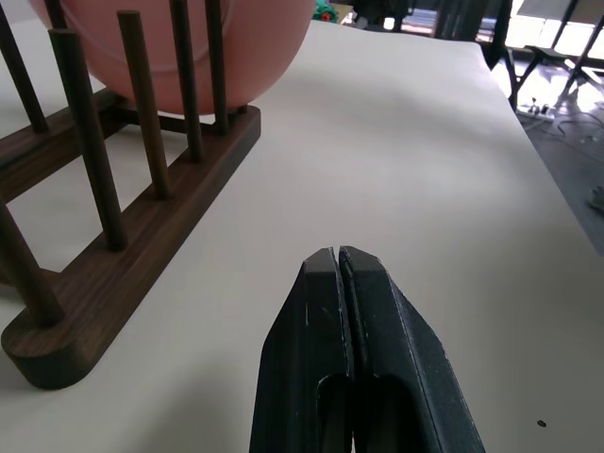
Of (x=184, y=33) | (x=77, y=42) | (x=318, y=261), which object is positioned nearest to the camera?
(x=318, y=261)

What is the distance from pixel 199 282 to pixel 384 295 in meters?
0.11

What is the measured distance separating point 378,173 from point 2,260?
8.14 inches

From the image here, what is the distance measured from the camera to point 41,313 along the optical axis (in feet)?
0.39

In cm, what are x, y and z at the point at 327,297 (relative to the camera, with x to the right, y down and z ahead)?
(0.5, 1.3, 7.2)

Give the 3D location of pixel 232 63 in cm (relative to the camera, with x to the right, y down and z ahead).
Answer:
(-4.2, -10.0, 22.3)

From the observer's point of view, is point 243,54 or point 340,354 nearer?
point 340,354

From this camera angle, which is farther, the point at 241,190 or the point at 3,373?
the point at 241,190

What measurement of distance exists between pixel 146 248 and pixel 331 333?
11.5cm

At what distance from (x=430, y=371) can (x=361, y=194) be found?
0.18m

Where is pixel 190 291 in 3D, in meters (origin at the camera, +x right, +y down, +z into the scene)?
(-0.049, 0.028, 0.163)

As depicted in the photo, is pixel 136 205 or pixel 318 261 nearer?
pixel 318 261

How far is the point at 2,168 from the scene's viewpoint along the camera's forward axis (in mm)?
198

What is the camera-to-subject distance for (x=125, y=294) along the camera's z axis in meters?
0.14

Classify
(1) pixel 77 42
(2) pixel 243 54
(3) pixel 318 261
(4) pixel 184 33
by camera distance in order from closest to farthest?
(3) pixel 318 261 → (1) pixel 77 42 → (4) pixel 184 33 → (2) pixel 243 54

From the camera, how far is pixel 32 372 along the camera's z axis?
119 millimetres

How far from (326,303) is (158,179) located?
0.14 metres

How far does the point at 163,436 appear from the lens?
115 mm

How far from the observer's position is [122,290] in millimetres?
142

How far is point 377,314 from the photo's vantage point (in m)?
0.07

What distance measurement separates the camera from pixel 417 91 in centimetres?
39.3

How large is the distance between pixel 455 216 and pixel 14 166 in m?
0.25

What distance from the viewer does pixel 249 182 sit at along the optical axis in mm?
232
